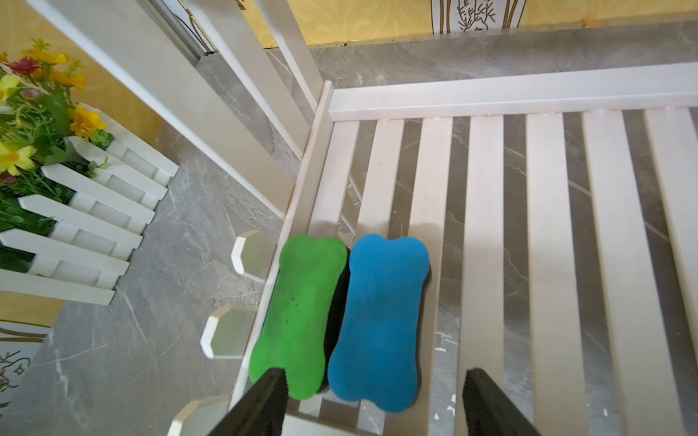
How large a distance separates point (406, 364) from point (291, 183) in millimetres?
118

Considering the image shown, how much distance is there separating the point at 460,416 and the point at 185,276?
34.6 cm

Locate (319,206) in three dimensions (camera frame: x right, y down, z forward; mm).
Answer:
(-18, -7, 177)

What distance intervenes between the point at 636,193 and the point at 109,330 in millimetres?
509

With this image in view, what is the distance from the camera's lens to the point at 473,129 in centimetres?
16.8

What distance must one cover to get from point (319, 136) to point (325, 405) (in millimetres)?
147

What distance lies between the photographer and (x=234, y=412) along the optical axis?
0.237 ft

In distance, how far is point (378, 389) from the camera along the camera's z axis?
0.363ft

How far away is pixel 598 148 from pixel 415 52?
1.055 feet

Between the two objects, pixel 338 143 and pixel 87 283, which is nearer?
pixel 338 143

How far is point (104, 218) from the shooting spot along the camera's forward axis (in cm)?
37.2

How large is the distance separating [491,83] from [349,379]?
0.577ft

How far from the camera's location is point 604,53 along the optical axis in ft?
1.027

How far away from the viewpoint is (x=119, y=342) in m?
0.342

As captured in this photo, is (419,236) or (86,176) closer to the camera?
(419,236)

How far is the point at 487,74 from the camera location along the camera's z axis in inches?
13.70

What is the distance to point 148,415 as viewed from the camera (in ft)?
0.968

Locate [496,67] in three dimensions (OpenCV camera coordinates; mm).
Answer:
(193, -181, 348)

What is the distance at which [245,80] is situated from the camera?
0.444ft

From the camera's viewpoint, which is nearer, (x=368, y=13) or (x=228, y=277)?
(x=228, y=277)

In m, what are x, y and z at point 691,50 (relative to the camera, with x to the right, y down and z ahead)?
(0.384, -0.176, 0.283)

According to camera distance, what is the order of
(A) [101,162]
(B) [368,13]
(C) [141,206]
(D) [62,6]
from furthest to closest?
(B) [368,13]
(C) [141,206]
(A) [101,162]
(D) [62,6]

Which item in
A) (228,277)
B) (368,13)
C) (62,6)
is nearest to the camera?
(62,6)
